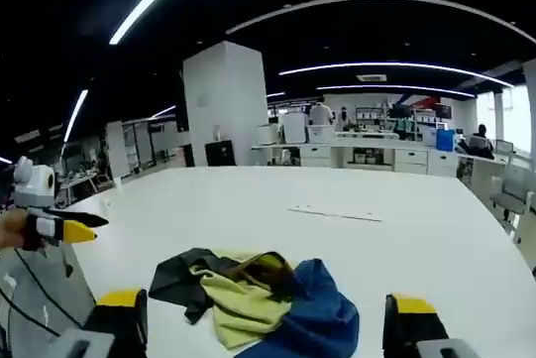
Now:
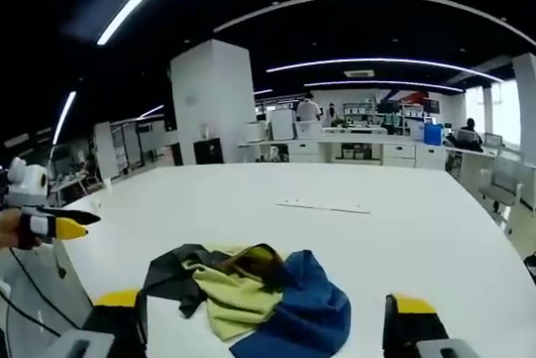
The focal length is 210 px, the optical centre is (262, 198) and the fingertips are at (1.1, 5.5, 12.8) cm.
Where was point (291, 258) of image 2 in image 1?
[301, 267]
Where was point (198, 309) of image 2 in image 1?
[204, 316]
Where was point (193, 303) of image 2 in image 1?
[199, 310]
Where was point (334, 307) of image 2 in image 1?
[343, 320]
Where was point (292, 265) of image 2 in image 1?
[301, 274]
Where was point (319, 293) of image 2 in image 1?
[328, 303]
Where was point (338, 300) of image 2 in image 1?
[347, 312]
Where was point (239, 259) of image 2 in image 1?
[248, 266]
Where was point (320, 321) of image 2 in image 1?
[328, 334]
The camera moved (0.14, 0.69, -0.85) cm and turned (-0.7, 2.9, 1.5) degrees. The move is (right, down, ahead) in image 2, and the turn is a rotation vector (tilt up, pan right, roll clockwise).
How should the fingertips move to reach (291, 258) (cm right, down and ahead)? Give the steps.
Match in image 1: (301, 267)
Lens distortion: small
With the camera's turn undone = (301, 267) rotated by (0.7, -2.9, -1.5) degrees = (292, 263)
Disparity in y = 263 - 258 = 5 px, too small to triangulate
Depth by eye ≈ 35.0 cm
Right of the camera ≈ 5.1 cm
Down from the camera ≈ 10.3 cm
Offset = (right, down, depth) - fingertips = (5.1, 10.3, 35.0) - (1.1, 5.5, 12.8) = (4.0, 4.8, 22.2) cm
Would the fingertips close on that exact spot? no
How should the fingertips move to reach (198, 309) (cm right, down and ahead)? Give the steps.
Match in image 1: (204, 316)
Lens distortion: too large to triangulate
Depth by eye ≈ 29.3 cm
Right of the camera ≈ -10.2 cm
Down from the camera ≈ 17.9 cm
Offset = (right, down, depth) - fingertips = (-10.2, 17.9, 29.3) - (1.1, 5.5, 12.8) = (-11.3, 12.4, 16.5) cm
Would the fingertips close on that exact spot? no
